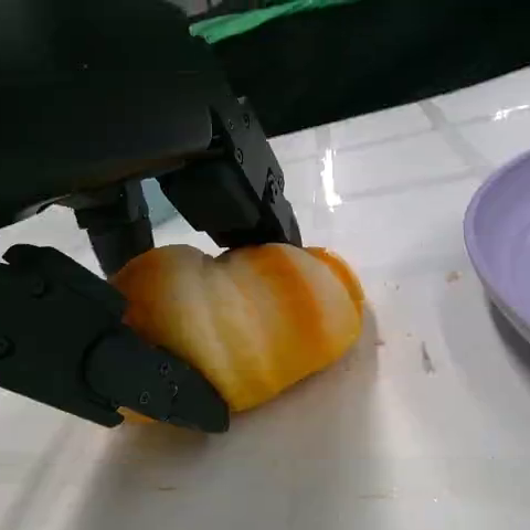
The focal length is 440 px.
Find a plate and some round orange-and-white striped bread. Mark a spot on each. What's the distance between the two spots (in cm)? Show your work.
Plate: at (516, 215), depth ≈ 16.6 cm
Round orange-and-white striped bread: at (261, 317), depth ≈ 12.5 cm
Difference in the image plane ≈ 10.8 cm
Depth difference = 16.6 - 12.5 = 4.1 cm
Total distance = √(difference in the image plane² + depth difference²) = √(10.8² + 4.1²) = 11.6 cm
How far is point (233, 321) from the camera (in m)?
0.119
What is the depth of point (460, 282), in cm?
16.9
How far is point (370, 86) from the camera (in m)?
0.545
